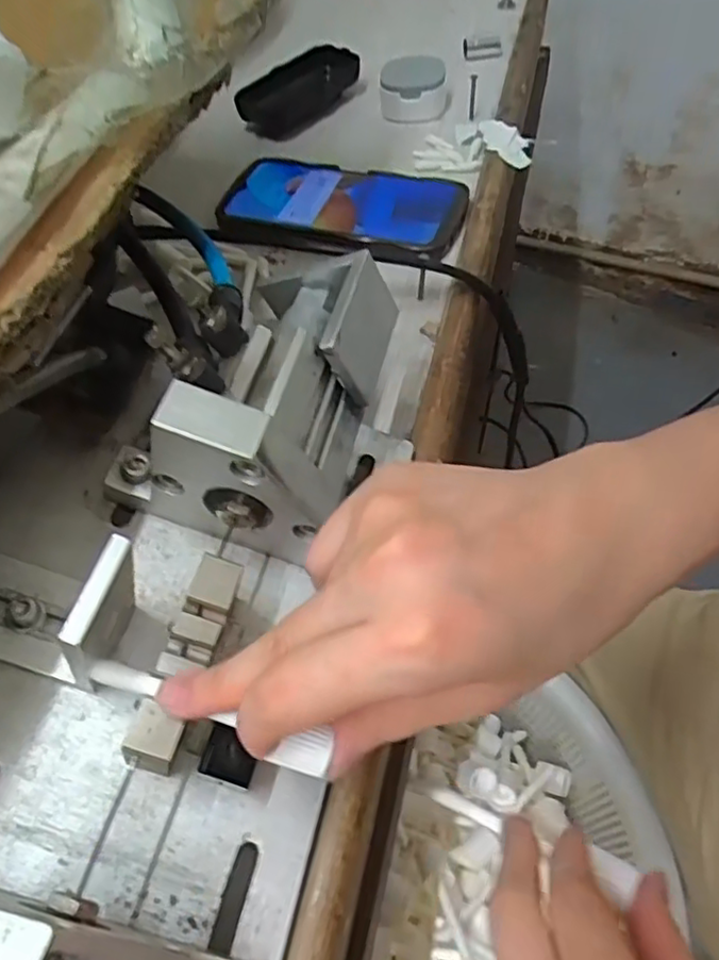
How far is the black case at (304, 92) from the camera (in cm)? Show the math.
Opposite edges: (245, 123), (359, 56)
Real span parallel to the image plane ≈ 11.0 cm
Span in pixels = √((359 - 245)² + (123 - 56)²) = 132 px
Focal length ≈ 680 px
Distance = focal length · real span / span in pixels = 680 · 11.0 / 132 = 56.7 cm
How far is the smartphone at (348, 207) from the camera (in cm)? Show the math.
Opposite edges: (222, 196), (462, 226)
Real span parallel to the image plane ≈ 16.9 cm
Span in pixels = √((462 - 222)² + (226 - 196)²) = 242 px
Distance = focal length · real span / span in pixels = 680 · 16.9 / 242 = 47.5 cm
